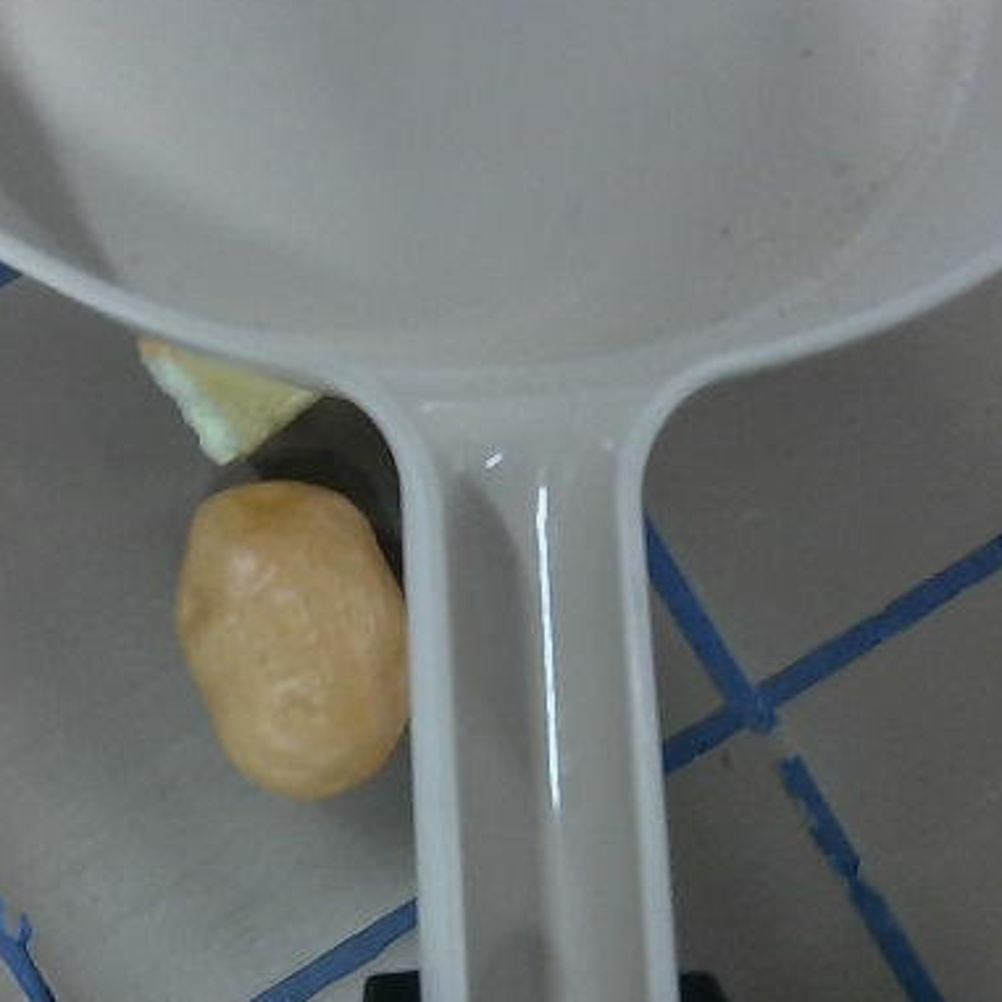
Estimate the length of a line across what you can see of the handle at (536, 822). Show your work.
Physical size ≈ 3.0 cm
Opposite edges: (420, 828), (664, 816)
Size in the image = sqrt((664 - 420)^2 + (828 - 816)^2) = 244 px
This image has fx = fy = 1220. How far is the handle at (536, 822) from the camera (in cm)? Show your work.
Distance = focal length * physical size / size in the image = 1220 * 3.0 / 244 = 15.0 cm
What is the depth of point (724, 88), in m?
0.23
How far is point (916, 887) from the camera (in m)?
0.41
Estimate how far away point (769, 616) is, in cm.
39.6
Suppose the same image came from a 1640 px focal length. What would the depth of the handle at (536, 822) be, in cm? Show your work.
Distance = focal length * physical size / size in the image = 1640 * 3.0 / 244 = 20.2 cm
